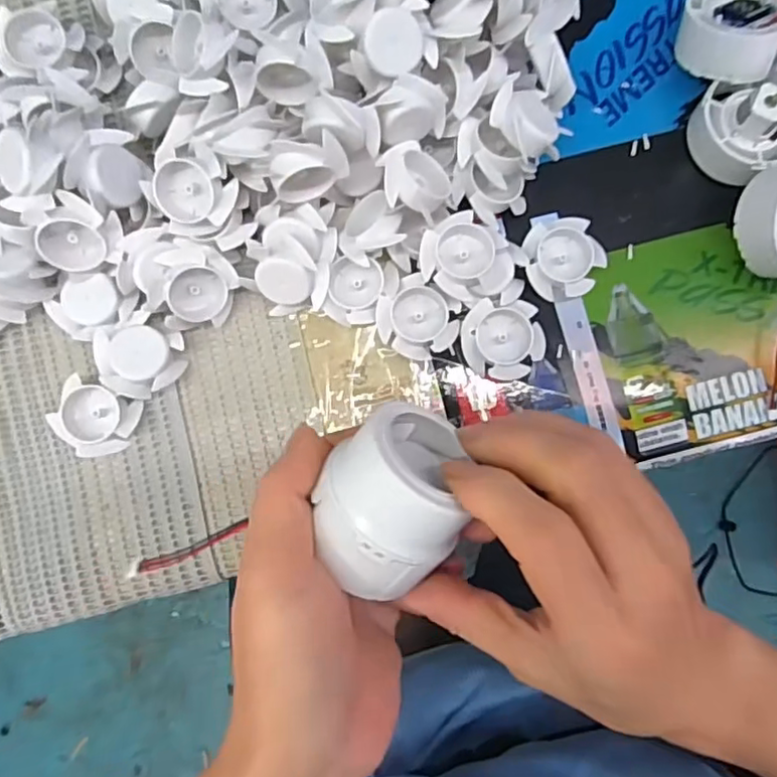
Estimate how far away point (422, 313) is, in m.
0.298
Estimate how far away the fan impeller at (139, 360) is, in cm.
30.3
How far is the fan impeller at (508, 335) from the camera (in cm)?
30.6
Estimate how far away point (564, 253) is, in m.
0.305
